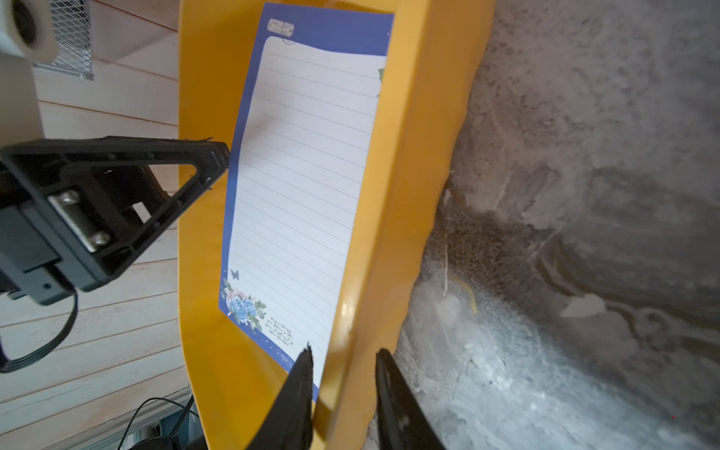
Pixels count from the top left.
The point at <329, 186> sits 16 cm from the camera.
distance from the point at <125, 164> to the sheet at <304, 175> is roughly 9 cm
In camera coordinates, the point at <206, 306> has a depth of 29 cm.
